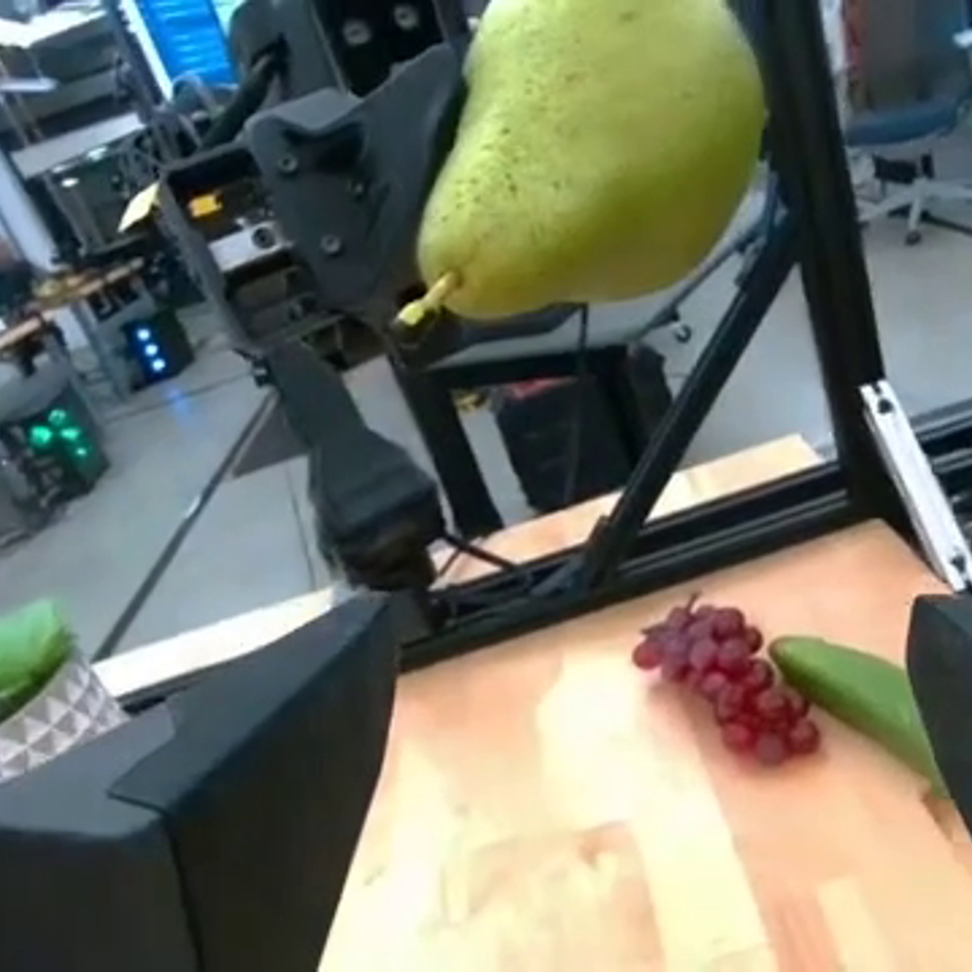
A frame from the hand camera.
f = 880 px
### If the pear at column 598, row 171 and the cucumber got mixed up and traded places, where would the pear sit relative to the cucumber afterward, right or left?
Right

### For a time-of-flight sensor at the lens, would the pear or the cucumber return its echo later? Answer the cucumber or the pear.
The cucumber

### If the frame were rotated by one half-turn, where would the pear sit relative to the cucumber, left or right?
Right

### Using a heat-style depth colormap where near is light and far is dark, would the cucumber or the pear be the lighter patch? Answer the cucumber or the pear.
The pear

